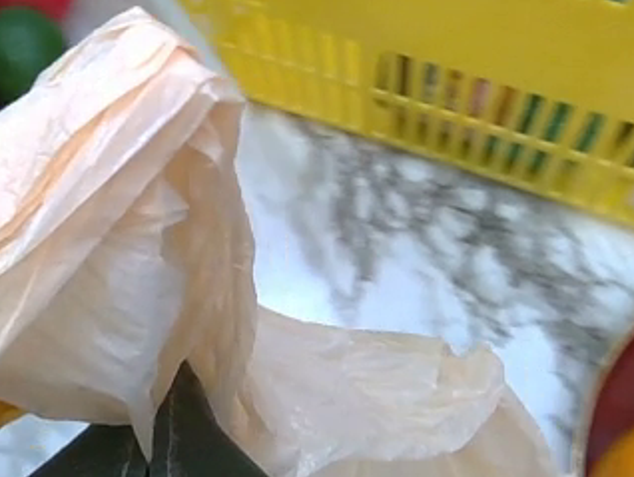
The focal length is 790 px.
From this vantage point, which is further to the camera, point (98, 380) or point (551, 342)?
point (551, 342)

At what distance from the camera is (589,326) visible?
498mm

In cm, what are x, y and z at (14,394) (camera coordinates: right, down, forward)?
(-3.5, 1.8, 8.6)

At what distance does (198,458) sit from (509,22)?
1.159ft

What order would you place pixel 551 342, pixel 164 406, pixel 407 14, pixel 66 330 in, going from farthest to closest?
pixel 551 342 > pixel 407 14 > pixel 164 406 > pixel 66 330

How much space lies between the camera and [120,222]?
9.1 centimetres

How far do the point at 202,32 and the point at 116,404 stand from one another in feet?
1.490

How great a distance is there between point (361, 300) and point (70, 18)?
32.4 centimetres

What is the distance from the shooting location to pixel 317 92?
0.533 meters

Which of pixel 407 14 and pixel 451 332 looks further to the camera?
pixel 451 332

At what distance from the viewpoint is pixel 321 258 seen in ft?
1.712

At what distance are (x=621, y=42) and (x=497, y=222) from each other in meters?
0.170

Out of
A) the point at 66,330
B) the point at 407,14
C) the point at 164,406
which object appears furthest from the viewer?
the point at 407,14

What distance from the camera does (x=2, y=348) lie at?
8.0 centimetres

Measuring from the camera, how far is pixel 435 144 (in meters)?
0.529

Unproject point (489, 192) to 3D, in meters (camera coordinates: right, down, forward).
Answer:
(0.112, -0.030, 0.545)

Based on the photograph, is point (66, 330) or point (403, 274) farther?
point (403, 274)

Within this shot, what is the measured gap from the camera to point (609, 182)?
1.606 feet

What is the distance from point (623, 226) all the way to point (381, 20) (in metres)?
0.212

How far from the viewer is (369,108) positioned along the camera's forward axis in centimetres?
52.4

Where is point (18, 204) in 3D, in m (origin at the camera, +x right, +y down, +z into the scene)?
(-0.033, -0.004, 0.082)

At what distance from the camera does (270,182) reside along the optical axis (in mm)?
551

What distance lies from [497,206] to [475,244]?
1.28 inches
